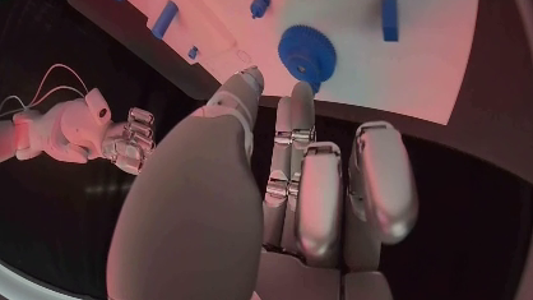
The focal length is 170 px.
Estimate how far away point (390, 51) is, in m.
0.11
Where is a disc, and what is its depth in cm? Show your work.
Pixel: (306, 54)
Edges: (283, 32), (330, 75)
Size in pixels = √((330 − 283)² + (75 − 32)²) = 64 px
Actual size ≈ 6.0 cm
Distance from the camera = focal length × actual size ÷ size in pixels = 170 × 6.0 ÷ 64 = 15.9 cm
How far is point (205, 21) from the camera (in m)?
0.19
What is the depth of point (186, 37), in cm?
24.5
